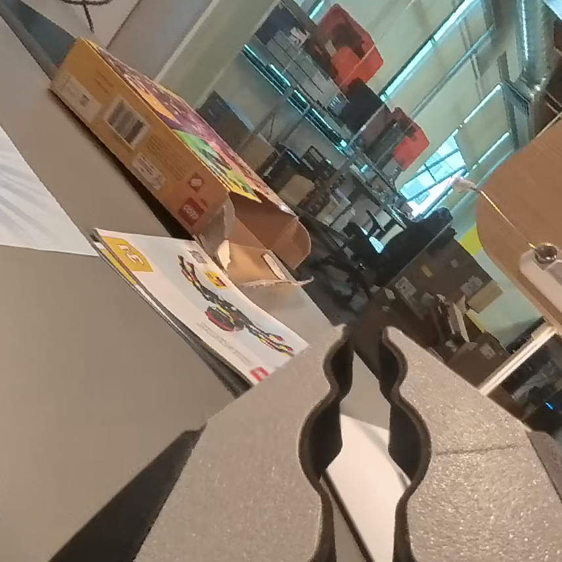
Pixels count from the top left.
Checking: how far is point (419,406) from my camera right now?

97 mm.

Do you think the grey table at (44,362) or point (188,174) is closer to the camera?

The grey table at (44,362).

Quick one: depth of point (302,402)?

102 mm.

